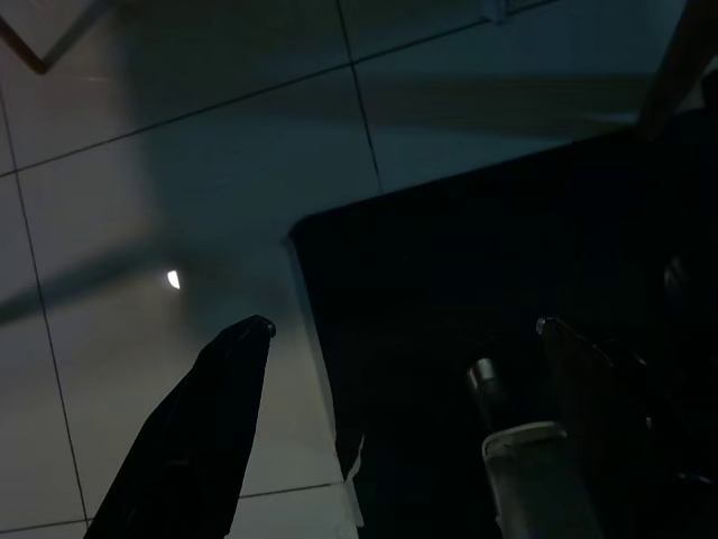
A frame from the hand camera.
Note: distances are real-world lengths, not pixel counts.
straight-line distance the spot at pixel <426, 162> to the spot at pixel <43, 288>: 64.7 cm.
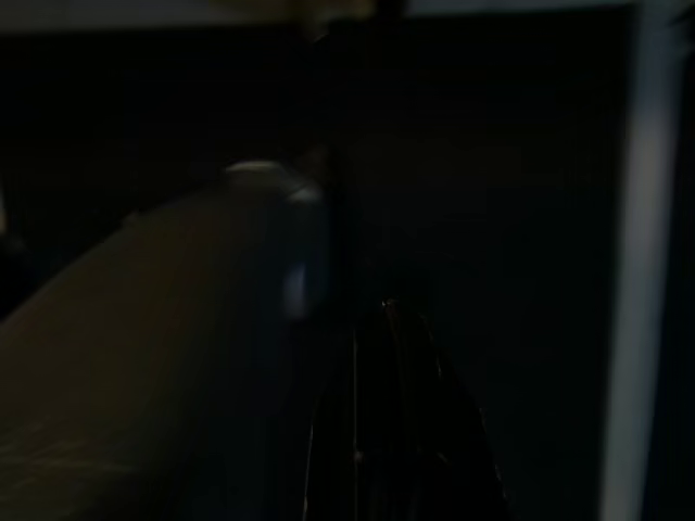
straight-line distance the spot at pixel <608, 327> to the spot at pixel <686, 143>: 26.1 cm.
